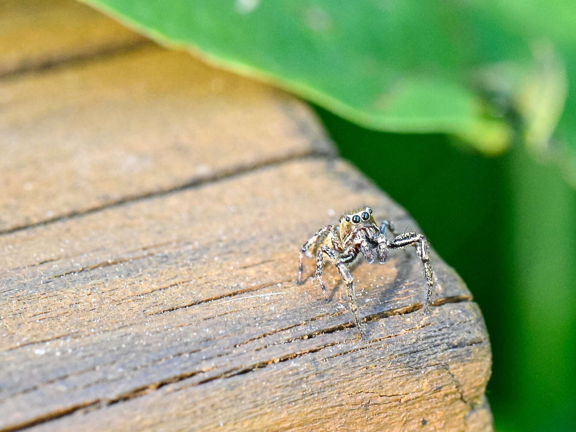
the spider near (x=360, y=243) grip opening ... 13 millimeters.
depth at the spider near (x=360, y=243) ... 105 millimeters.
